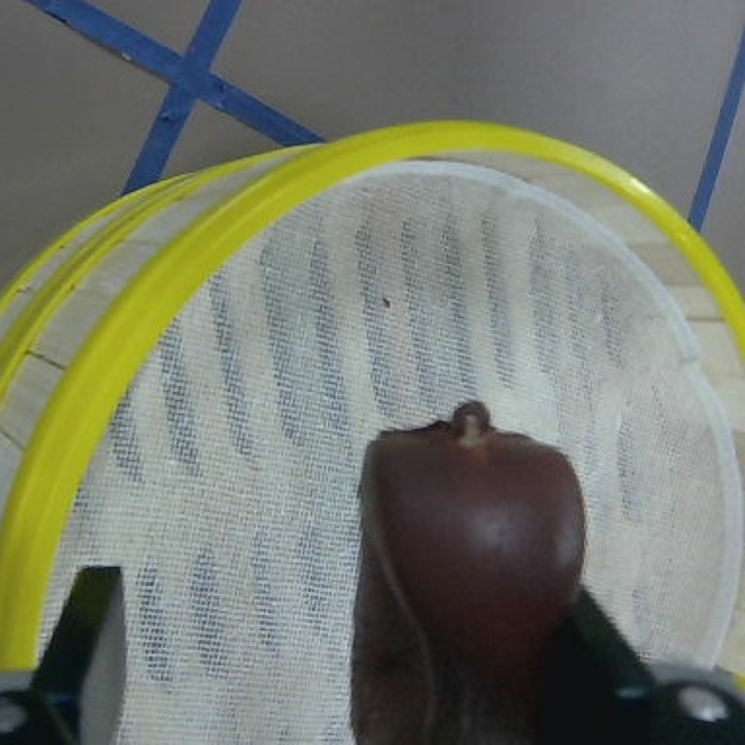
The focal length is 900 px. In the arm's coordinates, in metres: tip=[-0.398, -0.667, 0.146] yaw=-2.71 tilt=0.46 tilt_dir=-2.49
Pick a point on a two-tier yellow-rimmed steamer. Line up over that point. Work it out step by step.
Two-tier yellow-rimmed steamer: at (165, 400)
Going straight down, the gripper lands at: (198, 524)
Gap right in the image ~ -0.008 m
Gap up in the image ~ 0.030 m
Image right, in the arm's axes = (cos(yaw), sin(yaw)) = (cos(-2.71), sin(-2.71)) = (-0.908, -0.418)
Image up, in the arm's axes = (-sin(yaw), cos(yaw)) = (0.418, -0.908)
Move = gap right * image right + gap up * image up = -0.008 * (-0.908, -0.418) + 0.030 * (0.418, -0.908) = (0.020, -0.024) m
Goal = tip + move = (-0.398, -0.667) + (0.020, -0.024) = (-0.378, -0.691) m
Length of the move = sqrt(0.020**2 + (-0.024)**2) = 0.031 m
Lined up already (within 0.02 m)? 0.031 >= 0.02, so no
